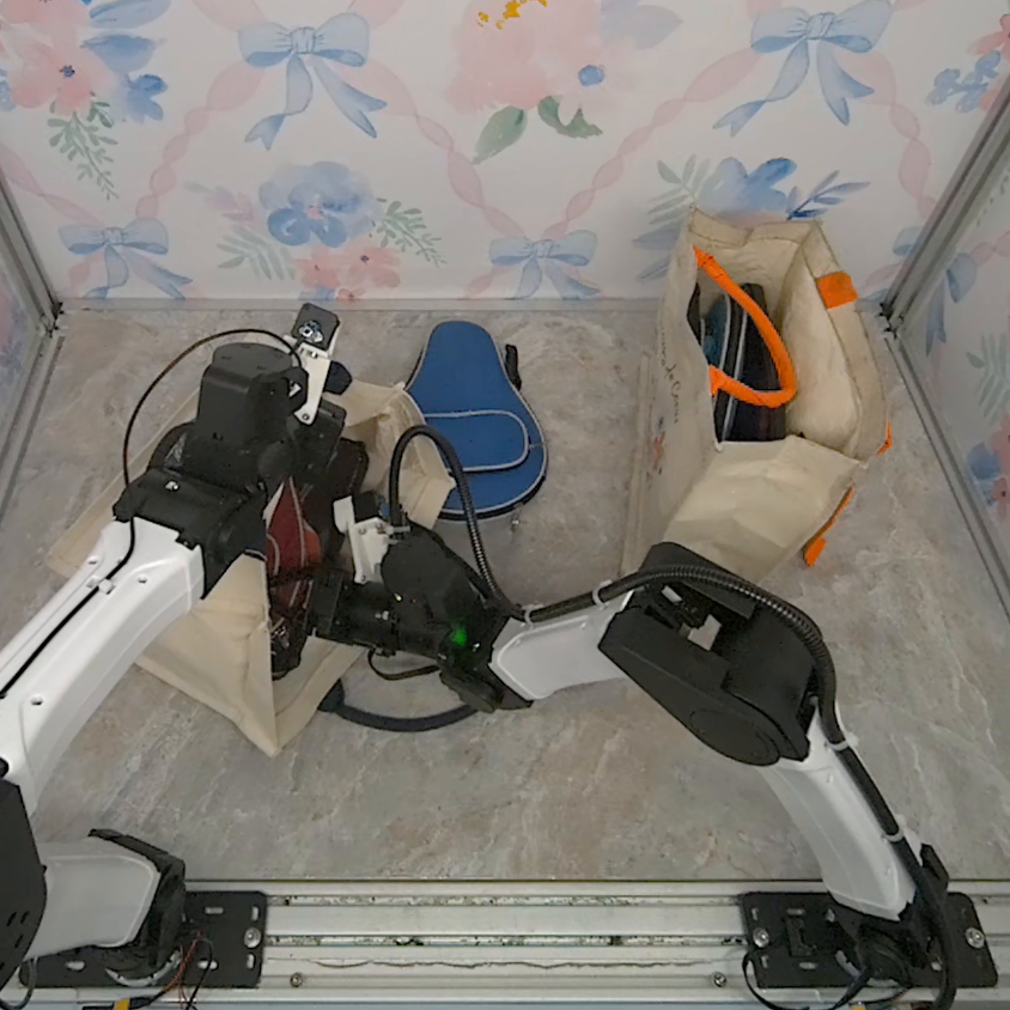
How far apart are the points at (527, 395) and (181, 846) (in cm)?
63.1
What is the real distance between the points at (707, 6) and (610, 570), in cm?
61.2
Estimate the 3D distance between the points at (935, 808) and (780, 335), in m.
0.475
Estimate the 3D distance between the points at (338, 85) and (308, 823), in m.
0.771
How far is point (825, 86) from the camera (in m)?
1.016
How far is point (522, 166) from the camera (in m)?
1.095
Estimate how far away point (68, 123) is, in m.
1.047
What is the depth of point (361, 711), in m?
0.887
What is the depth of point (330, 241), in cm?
118.6
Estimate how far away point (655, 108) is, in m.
1.039
